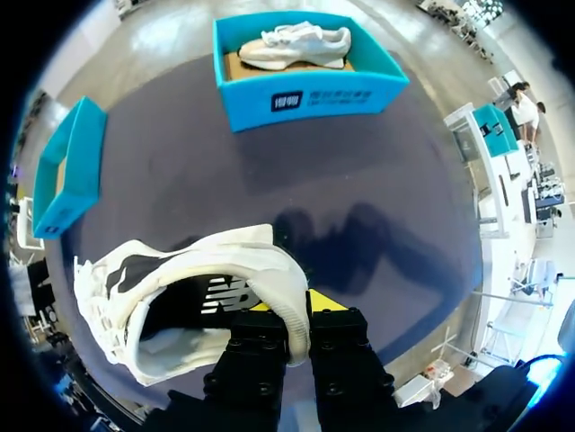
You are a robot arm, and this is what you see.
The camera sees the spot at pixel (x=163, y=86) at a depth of 315 mm.
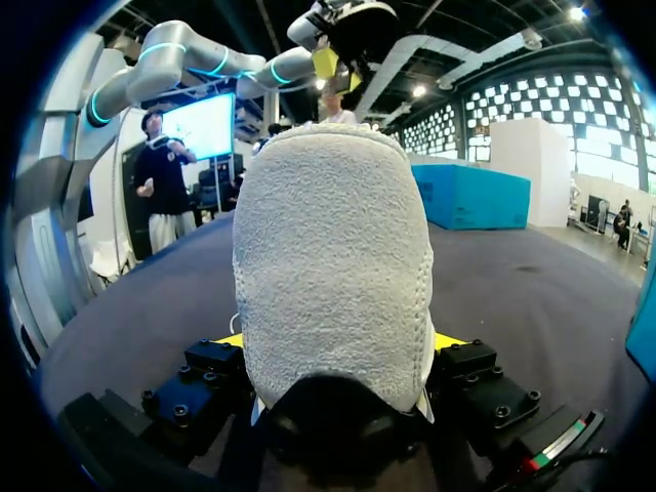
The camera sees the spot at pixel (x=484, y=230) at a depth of 419 mm.
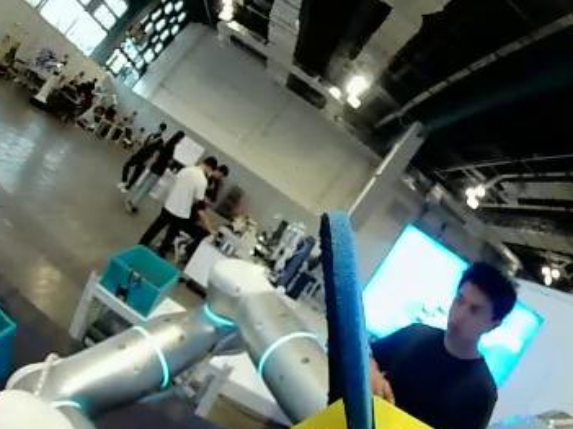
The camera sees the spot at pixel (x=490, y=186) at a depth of 6011 mm.
